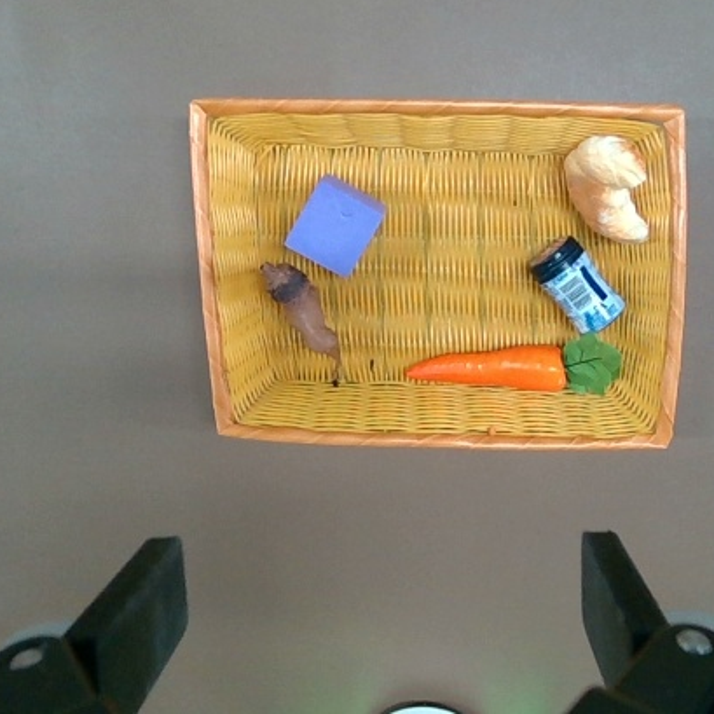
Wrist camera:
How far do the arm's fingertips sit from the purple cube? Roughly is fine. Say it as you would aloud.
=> Forty-one centimetres.
